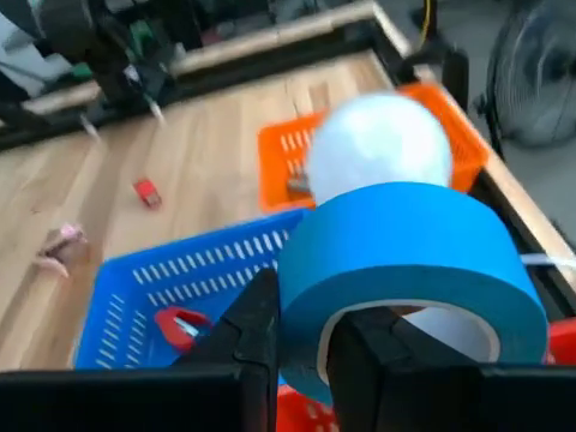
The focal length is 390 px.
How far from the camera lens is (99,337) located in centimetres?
23.3

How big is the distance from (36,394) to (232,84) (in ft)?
1.87

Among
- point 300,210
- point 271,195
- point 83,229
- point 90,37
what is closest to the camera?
point 300,210

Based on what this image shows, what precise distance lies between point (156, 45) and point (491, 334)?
71.9 centimetres

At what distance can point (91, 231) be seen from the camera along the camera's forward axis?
1.300 feet

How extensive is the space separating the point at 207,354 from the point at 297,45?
59.2 cm

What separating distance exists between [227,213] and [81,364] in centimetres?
18.7

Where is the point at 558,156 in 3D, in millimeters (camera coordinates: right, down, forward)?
(987, -217, 1469)

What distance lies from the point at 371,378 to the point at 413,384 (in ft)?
0.05

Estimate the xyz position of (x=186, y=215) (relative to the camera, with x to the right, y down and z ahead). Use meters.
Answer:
(-0.100, -0.001, 0.378)

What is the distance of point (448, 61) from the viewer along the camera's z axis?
1.363 feet

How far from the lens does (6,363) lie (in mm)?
297

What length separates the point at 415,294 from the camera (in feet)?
0.25

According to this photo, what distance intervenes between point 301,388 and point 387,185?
2.11 inches

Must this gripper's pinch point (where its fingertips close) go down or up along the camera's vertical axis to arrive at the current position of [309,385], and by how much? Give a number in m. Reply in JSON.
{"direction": "down", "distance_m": 0.023}

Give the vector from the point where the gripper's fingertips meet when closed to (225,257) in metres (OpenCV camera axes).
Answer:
(-0.049, 0.011, 0.165)

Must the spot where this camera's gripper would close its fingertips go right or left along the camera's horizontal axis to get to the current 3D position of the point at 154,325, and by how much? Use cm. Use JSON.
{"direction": "left", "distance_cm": 10.6}

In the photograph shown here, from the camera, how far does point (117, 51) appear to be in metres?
0.51

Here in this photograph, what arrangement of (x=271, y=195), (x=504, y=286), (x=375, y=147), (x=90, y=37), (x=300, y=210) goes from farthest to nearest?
(x=90, y=37)
(x=271, y=195)
(x=300, y=210)
(x=375, y=147)
(x=504, y=286)

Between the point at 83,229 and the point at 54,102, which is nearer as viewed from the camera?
the point at 83,229

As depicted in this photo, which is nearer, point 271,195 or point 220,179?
point 271,195

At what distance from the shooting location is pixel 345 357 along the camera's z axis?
0.251 ft

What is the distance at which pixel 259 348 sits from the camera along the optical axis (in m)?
0.06

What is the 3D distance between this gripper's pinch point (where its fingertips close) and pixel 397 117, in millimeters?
75

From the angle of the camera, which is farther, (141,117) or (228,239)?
(141,117)

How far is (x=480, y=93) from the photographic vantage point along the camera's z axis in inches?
58.00

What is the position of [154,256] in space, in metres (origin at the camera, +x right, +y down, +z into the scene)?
(-0.094, 0.028, 0.268)
